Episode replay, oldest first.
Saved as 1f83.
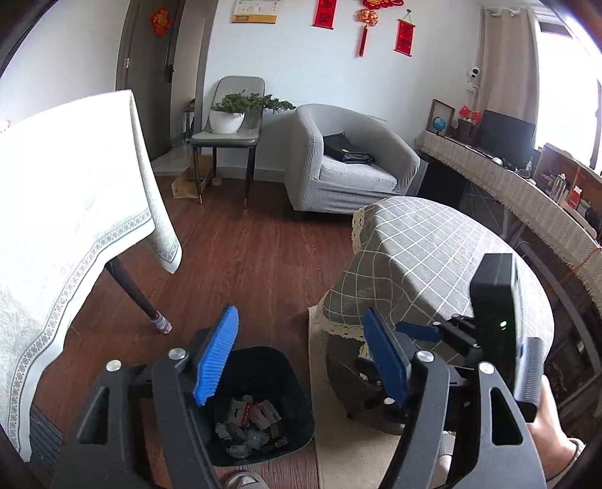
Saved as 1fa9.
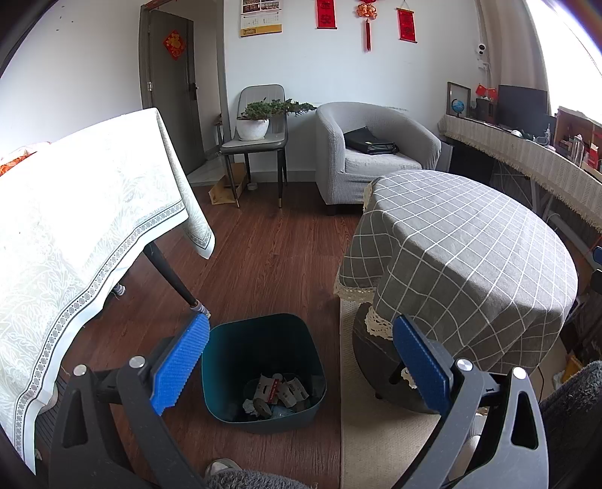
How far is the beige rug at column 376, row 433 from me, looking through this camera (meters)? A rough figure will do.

about 0.45m

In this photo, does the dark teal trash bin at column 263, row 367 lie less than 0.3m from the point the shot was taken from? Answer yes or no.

no

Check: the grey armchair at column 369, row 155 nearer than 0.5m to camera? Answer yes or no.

no

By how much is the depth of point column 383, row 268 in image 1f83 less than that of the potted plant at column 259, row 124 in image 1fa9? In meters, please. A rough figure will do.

0.98m

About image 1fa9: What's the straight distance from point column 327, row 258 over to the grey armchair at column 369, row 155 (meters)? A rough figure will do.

about 0.68m

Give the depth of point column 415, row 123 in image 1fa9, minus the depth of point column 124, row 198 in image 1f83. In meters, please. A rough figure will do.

0.87m

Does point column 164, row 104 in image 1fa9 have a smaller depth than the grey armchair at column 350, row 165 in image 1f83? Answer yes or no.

no

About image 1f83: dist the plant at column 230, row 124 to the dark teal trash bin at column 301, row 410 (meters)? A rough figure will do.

about 1.41m

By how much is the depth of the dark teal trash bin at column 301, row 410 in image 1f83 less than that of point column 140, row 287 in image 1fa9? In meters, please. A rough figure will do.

0.56m

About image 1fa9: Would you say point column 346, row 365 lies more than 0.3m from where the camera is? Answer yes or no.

yes

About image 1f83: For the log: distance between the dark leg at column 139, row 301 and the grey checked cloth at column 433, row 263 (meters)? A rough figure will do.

about 0.71m

